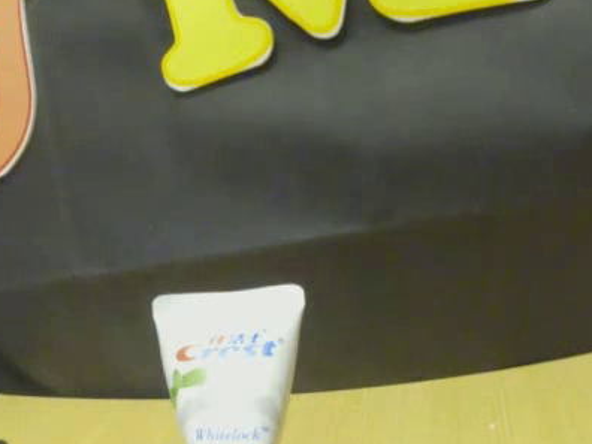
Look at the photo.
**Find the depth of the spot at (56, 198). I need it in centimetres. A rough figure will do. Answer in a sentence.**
From the viewpoint of this photo, the spot at (56, 198) is 49 centimetres away.

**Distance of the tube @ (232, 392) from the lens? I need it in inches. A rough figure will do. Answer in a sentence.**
The tube @ (232, 392) has a depth from the camera of 5 inches.

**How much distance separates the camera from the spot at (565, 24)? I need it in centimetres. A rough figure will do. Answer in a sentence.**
The distance from the camera to the spot at (565, 24) is 31 centimetres.

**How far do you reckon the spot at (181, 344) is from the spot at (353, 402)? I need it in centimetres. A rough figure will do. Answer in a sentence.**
Between the spot at (181, 344) and the spot at (353, 402), the distance is 32 centimetres.

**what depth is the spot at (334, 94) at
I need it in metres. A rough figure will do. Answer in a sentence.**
Seen from the camera, the spot at (334, 94) lies at a depth of 0.39 metres.

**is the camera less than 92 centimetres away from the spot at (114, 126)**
yep

